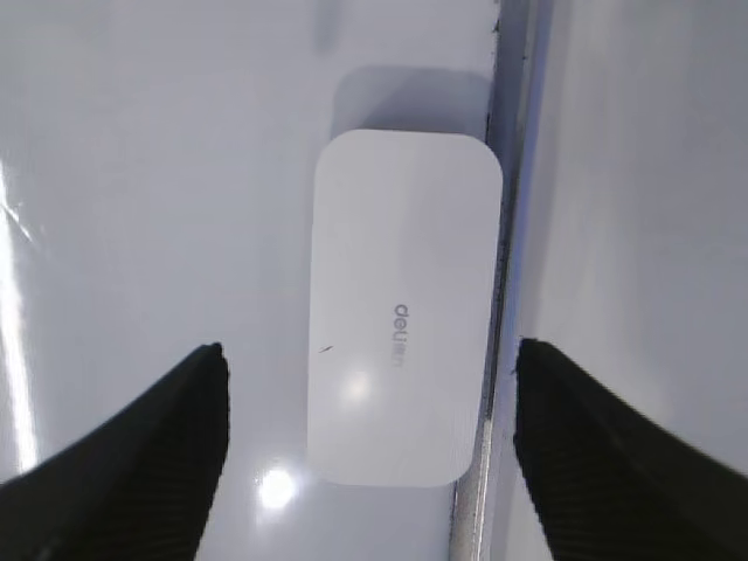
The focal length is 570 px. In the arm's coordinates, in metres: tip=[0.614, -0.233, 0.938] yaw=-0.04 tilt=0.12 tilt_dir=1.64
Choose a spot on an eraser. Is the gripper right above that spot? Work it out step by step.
Eraser: at (403, 306)
Spot straight below the gripper: (369, 271)
Offset right in the image ≈ 0.012 m
Offset up in the image ≈ -0.013 m
Image right, in the arm's axes = (cos(yaw), sin(yaw)) = (cos(-0.04), sin(-0.04)) = (0.999, -0.040)
Image up, in the arm's axes = (-sin(yaw), cos(yaw)) = (0.040, 0.999)
Move = offset right × image right + offset up × image up = 0.012 × (0.999, -0.040) + (-0.013) × (0.040, 0.999) = (0.011, -0.013) m
Goal = tip + move = (0.614, -0.233) + (0.011, -0.013) = (0.625, -0.246) m
Length of the move = √(0.011² + (-0.013)²) = 0.017 m
Lined up (within 0.02 m)? 0.017 < 0.02, so yes
